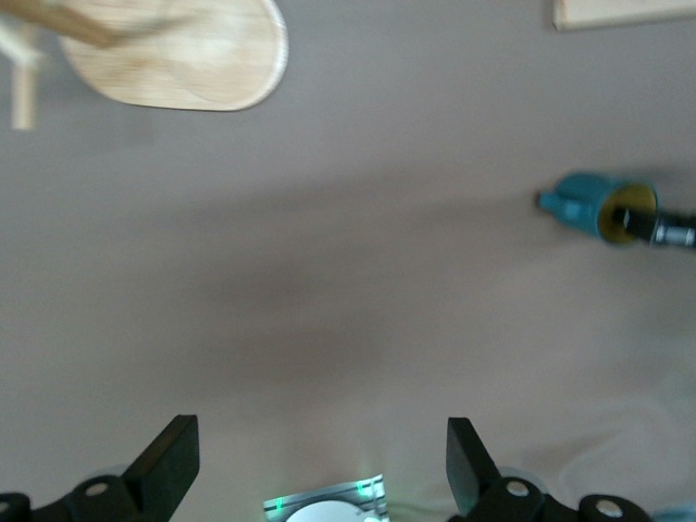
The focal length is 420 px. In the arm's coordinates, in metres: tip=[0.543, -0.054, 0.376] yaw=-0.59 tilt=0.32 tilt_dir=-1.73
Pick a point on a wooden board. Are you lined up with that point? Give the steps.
Wooden board: pixel (203, 54)
Spot straight below the gripper: (297, 202)
Error right in the picture ≈ -0.086 m
Error up in the picture ≈ 0.165 m
Picture right, in the arm's axes = (cos(yaw), sin(yaw)) = (cos(-0.59), sin(-0.59)) = (0.831, -0.556)
Picture up, in the arm's axes = (-sin(yaw), cos(yaw)) = (0.556, 0.831)
Move = error right × picture right + error up × picture up = -0.086 × (0.831, -0.556) + 0.165 × (0.556, 0.831) = (0.020, 0.185) m
Target = tip + move = (0.543, -0.054) + (0.020, 0.185) = (0.563, 0.131) m
Length of the move = √(0.020² + 0.185²) = 0.186 m
Lined up (within 0.02 m)? 0.186 ≥ 0.02, so no
